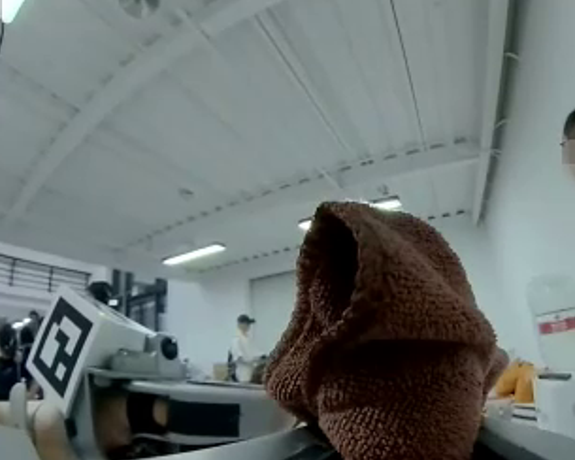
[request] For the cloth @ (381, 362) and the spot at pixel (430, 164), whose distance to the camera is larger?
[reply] The spot at pixel (430, 164) is further away.
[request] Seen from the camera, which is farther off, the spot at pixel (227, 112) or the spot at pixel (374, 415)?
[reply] The more distant is the spot at pixel (227, 112).
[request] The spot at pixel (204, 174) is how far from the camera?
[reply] Roughly 3.19 m.
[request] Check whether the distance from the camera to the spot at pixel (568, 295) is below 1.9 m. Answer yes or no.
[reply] yes
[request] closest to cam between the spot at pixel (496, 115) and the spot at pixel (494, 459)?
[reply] The spot at pixel (494, 459) sits closer.
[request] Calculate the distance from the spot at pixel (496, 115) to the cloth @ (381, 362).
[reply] About 2.53 m, straight-line.
